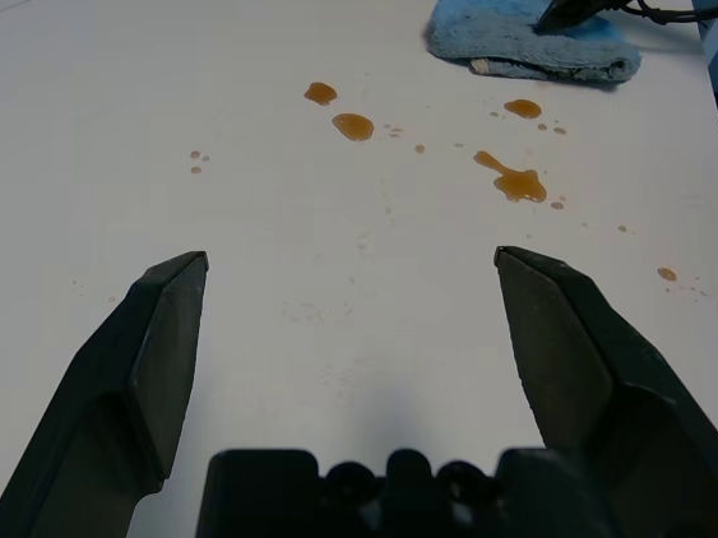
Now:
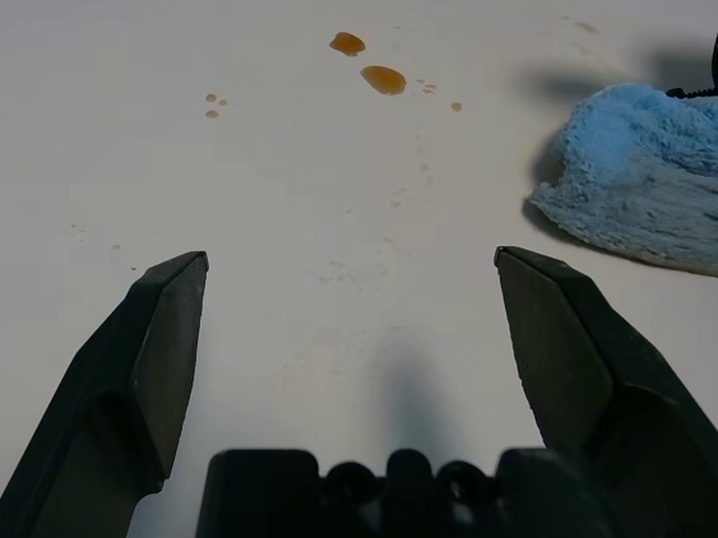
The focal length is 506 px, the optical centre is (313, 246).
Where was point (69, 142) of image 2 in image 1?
[64, 203]
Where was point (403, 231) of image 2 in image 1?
[370, 269]
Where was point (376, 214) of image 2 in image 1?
[346, 255]
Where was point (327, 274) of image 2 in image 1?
[300, 314]
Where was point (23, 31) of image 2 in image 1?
[20, 99]
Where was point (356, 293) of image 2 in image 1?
[327, 330]
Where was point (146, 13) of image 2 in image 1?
[132, 75]
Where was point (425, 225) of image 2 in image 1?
[390, 262]
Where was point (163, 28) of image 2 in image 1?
[149, 89]
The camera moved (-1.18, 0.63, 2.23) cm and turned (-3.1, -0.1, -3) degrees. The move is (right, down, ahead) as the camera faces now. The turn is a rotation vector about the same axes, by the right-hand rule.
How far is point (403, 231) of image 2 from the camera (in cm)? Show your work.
In image 1: (370, 269)
Lens distortion: small
With the camera's turn undone = (370, 269) rotated by (3.1, 0.1, 3) degrees = (370, 245)
Shift in x = 370 − 403 = -33 px
Pixels from centre = 370 − 313 = 57 px
Depth = (focal length × move right − pixels from centre × move ahead) / shift = (506 × (-1.18) − 57 × 2.23) / (-33) = (-597.08 − 127.11) / (-33) = -724.19 / (-33) = 21.9 cm
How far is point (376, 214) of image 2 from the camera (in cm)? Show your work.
In image 1: (346, 255)
Lens distortion: small
With the camera's turn undone = (346, 255) rotated by (3.1, 0.1, 3) degrees = (347, 229)
Shift in x = 347 − 376 = -29 px
Pixels from centre = 347 − 313 = 34 px
Depth = (focal length × move right − pixels from centre × move ahead) / shift = (506 × (-1.18) − 34 × 2.23) / (-29) = (-597.08 − 75.82) / (-29) = -672.9 / (-29) = 23.2 cm
